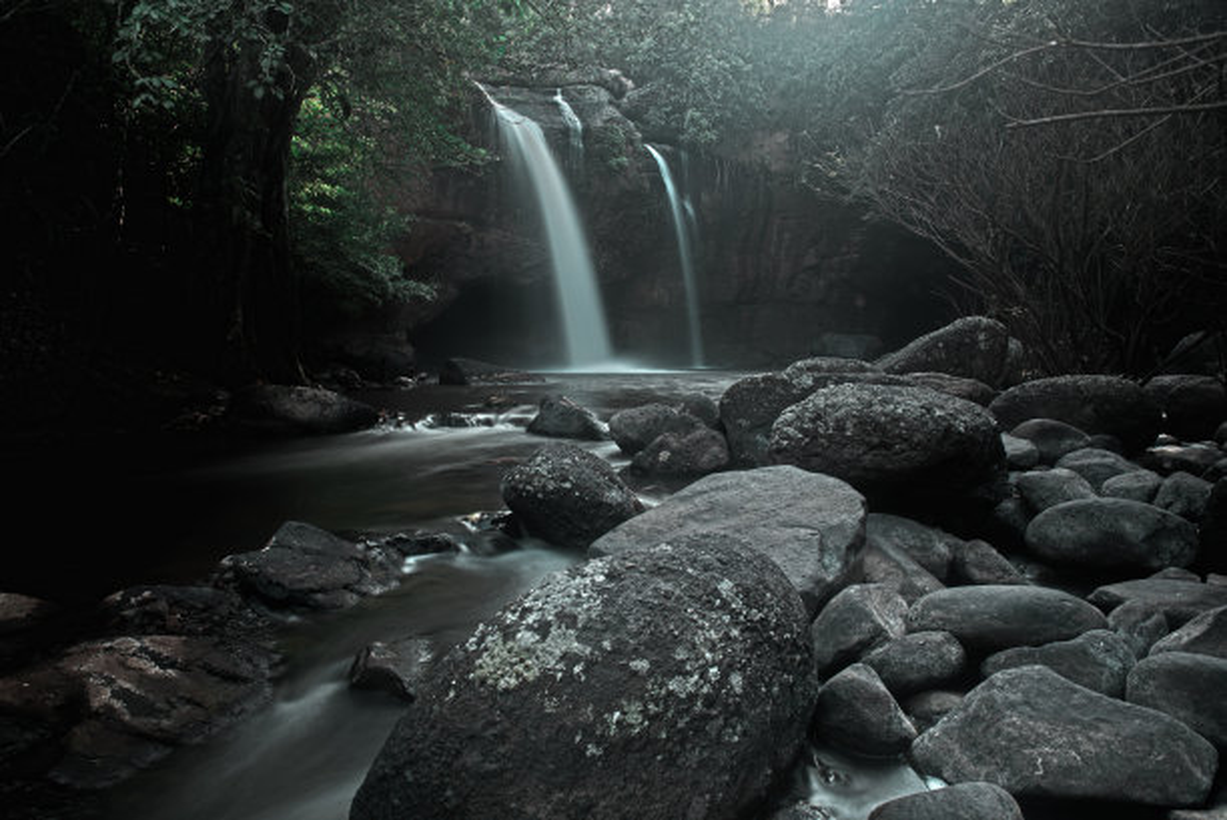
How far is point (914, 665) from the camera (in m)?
2.90
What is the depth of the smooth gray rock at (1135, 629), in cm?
322.7
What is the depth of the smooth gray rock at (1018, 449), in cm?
611.3
